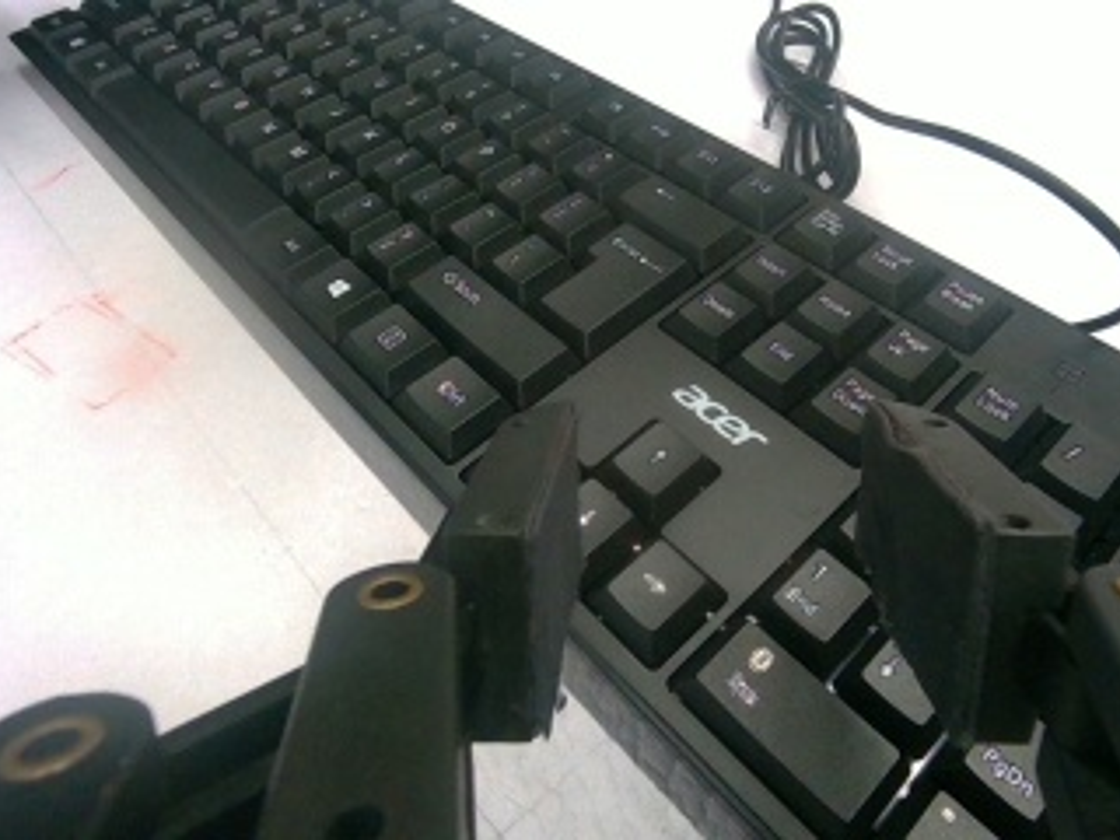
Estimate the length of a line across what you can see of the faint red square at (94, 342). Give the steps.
Actual size ≈ 2.5 cm
Opposite edges: (61, 386), (117, 313)
Size in the image = √((117 - 61)² + (386 - 313)²) = 92 px
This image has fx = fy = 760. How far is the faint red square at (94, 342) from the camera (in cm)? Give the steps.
Depth = focal length × actual size / size in the image = 760 × 2.5 / 92 = 20.7 cm
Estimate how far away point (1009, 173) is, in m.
0.241
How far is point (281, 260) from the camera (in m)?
0.192
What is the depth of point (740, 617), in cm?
13.4
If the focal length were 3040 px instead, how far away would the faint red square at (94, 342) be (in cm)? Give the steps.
Depth = focal length × actual size / size in the image = 3040 × 2.5 / 92 = 82.6 cm
